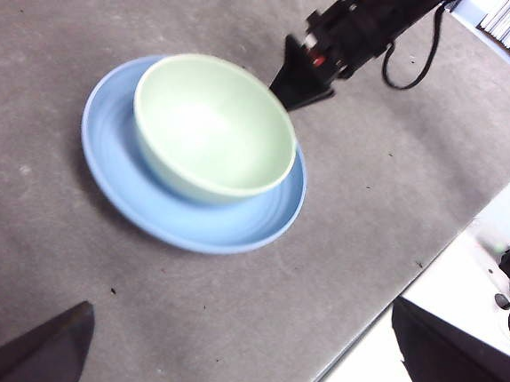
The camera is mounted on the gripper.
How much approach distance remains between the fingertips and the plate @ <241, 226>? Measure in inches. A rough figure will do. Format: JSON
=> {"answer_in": 10}
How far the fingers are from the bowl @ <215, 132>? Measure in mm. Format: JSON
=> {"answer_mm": 314}
